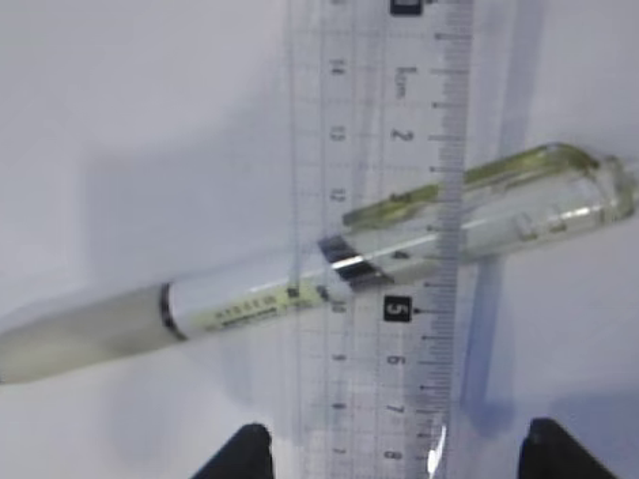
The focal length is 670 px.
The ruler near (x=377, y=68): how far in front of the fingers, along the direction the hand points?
Close to 1.5 cm.
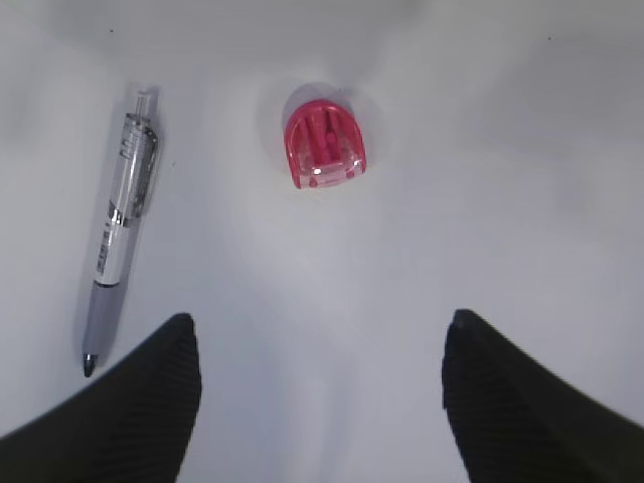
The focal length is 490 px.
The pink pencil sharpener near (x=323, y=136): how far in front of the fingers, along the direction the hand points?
Close to 12.4 cm.
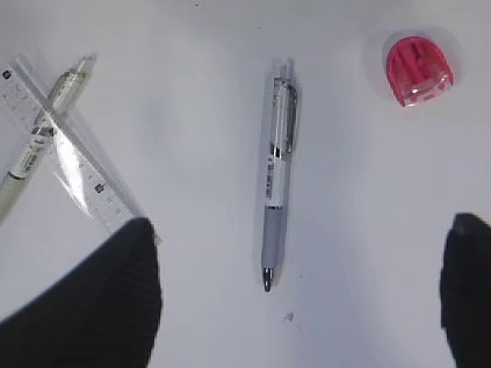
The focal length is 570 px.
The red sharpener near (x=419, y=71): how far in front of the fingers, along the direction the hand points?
Close to 22.9 cm.
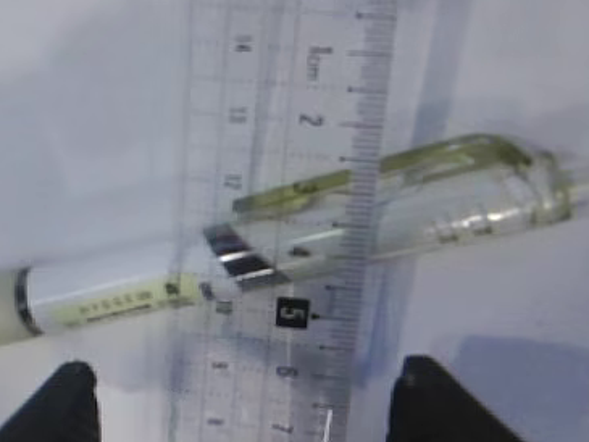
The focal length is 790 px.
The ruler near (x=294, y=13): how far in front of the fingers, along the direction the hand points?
Close to 2.1 cm.
